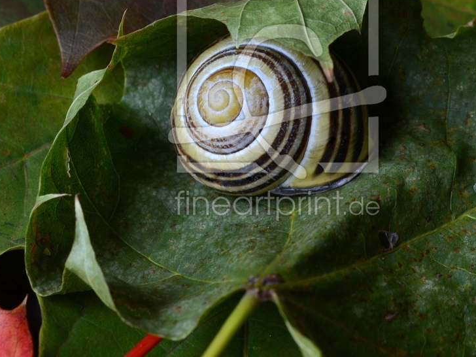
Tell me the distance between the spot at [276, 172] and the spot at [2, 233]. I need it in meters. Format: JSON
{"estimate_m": 0.032}
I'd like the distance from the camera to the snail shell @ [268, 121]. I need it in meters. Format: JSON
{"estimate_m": 0.103}
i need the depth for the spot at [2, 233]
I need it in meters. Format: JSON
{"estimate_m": 0.104}
